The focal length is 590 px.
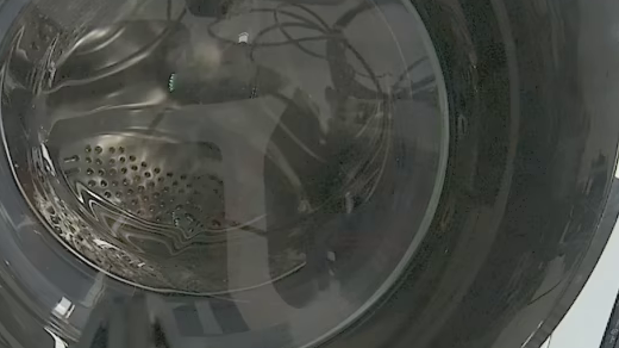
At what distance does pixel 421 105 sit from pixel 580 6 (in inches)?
3.31

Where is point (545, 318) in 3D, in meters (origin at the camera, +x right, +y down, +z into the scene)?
(0.131, 0.084, 0.374)

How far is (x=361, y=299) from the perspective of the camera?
0.382 meters

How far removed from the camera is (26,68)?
0.316 meters

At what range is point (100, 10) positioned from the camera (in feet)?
1.034

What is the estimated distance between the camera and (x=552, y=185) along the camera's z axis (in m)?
0.348

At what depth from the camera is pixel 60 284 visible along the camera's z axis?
36.1 centimetres

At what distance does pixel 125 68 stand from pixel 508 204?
0.226 metres

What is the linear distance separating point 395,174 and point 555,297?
110 mm

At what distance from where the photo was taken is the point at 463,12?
0.321 metres

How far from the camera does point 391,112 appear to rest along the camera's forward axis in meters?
0.361

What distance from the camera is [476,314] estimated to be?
1.214 ft

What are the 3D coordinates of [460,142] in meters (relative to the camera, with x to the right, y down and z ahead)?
(0.078, -0.016, 0.352)

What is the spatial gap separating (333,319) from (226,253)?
3.12 inches

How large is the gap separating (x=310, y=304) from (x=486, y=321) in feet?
0.329

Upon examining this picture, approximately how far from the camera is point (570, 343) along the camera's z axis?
0.423 metres

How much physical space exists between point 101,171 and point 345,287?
0.561 feet

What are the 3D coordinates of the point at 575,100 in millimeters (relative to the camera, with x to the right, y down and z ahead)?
(126, -35, 333)
